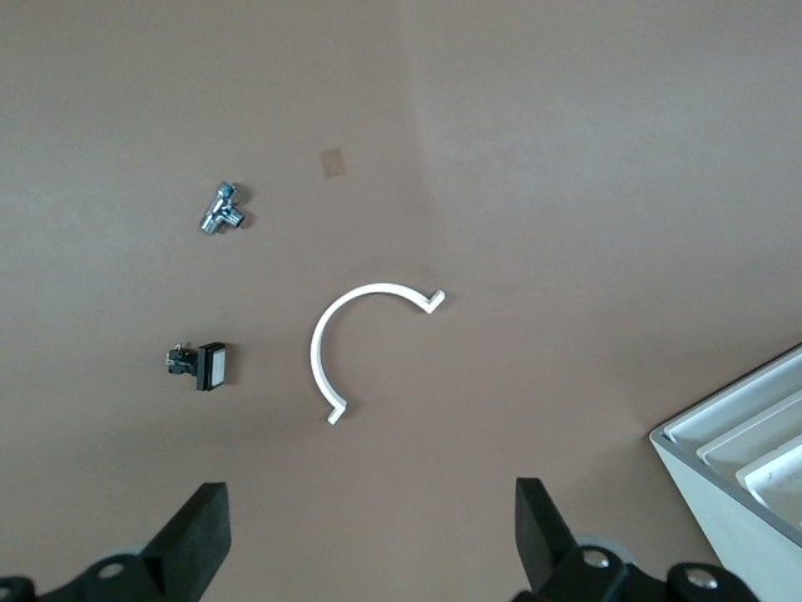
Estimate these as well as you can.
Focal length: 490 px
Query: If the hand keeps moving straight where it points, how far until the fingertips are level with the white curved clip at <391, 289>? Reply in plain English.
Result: The along-axis distance from the fingertips to the white curved clip at <391, 289> works out to 15.5 in.
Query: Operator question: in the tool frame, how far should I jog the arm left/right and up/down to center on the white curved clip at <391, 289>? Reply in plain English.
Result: The sideways and vertical offset from the gripper's axis to the white curved clip at <391, 289> is 0.2 in left and 1.9 in up.
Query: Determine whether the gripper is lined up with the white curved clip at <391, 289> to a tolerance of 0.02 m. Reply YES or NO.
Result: NO
